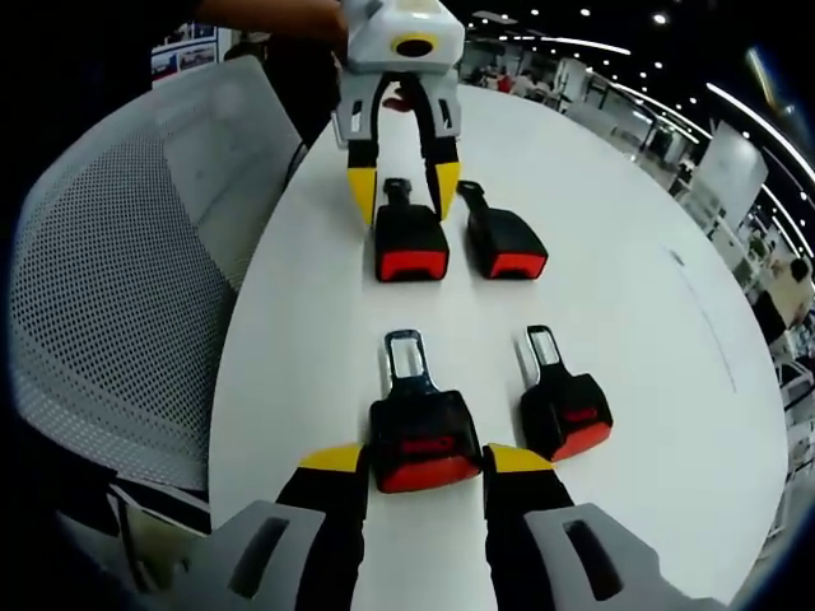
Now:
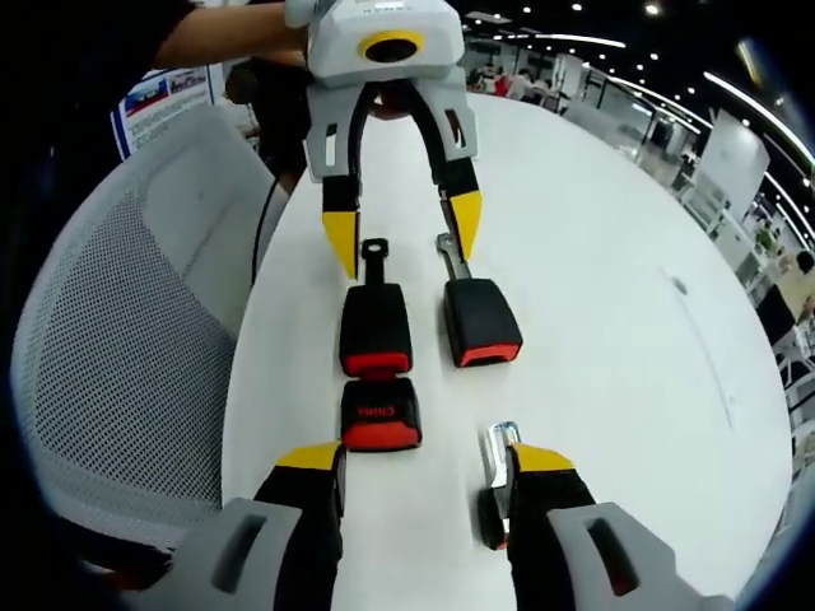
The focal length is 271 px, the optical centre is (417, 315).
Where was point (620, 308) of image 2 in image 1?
[625, 261]
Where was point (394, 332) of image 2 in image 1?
[428, 237]
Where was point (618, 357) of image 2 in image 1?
[628, 296]
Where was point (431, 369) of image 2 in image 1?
[460, 279]
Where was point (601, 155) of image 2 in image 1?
[602, 151]
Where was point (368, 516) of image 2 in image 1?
hidden
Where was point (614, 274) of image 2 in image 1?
[617, 235]
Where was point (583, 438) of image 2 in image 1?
[609, 358]
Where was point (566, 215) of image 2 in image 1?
[570, 186]
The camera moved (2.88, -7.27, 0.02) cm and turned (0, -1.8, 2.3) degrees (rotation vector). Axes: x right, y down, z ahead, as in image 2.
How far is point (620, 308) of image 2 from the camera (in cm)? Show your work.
Match in image 1: (625, 261)
Lens distortion: too large to triangulate
Depth ~ 25.8 cm
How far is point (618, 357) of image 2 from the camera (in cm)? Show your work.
Match in image 1: (628, 296)
Lens distortion: too large to triangulate
Depth ~ 22.1 cm
